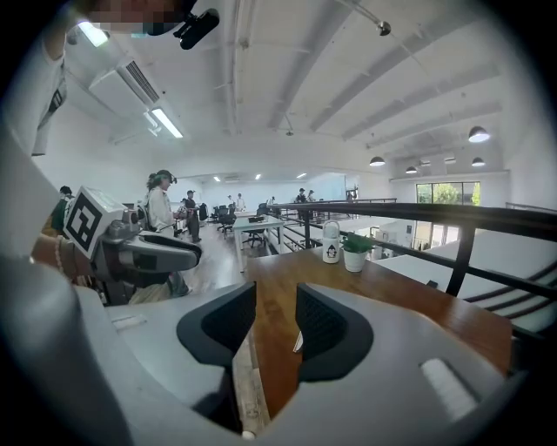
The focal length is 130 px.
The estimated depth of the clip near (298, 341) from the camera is 0.24 m.
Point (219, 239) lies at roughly 4.05 m from the camera.
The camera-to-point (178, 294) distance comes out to 1.35 m.
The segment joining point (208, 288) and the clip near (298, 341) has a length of 1.77 m.
